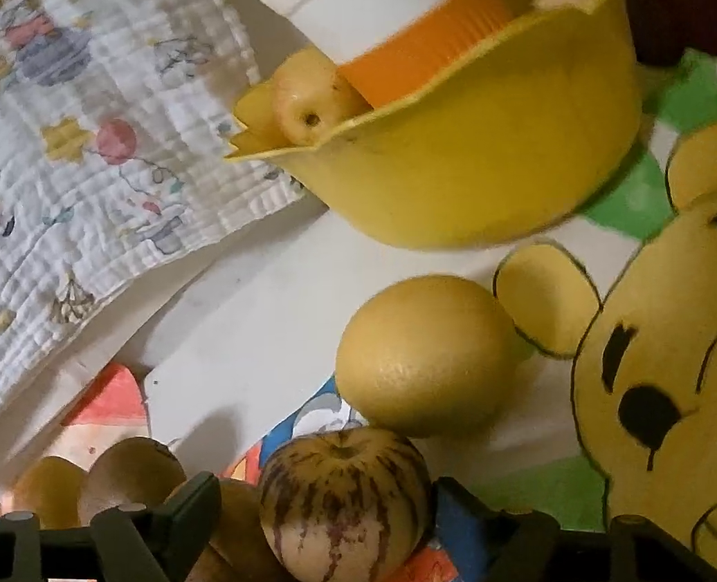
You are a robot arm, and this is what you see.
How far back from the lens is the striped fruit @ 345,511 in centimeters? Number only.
11.7
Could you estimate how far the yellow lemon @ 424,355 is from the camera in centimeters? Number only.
15.0
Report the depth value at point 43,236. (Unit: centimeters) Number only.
26.9
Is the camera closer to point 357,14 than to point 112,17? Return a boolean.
true
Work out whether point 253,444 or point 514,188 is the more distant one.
point 253,444
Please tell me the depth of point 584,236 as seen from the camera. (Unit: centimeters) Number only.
20.5
